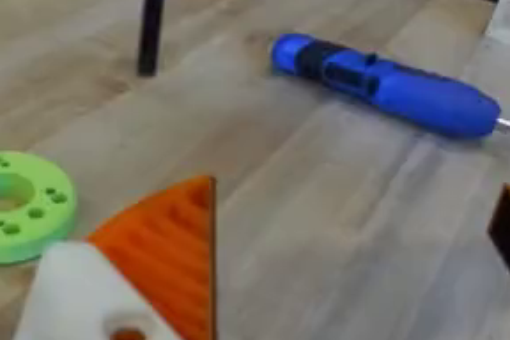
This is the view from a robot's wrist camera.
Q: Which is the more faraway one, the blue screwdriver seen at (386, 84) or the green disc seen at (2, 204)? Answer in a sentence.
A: Looking at the blue screwdriver seen at (386, 84) and the green disc seen at (2, 204), the one further back is the blue screwdriver.
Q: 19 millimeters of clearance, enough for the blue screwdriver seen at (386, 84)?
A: no
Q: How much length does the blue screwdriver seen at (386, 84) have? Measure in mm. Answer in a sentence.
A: The actual length of the blue screwdriver seen at (386, 84) is close to 221 millimeters.
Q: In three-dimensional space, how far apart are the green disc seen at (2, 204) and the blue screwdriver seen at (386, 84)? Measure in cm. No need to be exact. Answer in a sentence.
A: Between the green disc seen at (2, 204) and the blue screwdriver seen at (386, 84), the distance is 34 centimeters.
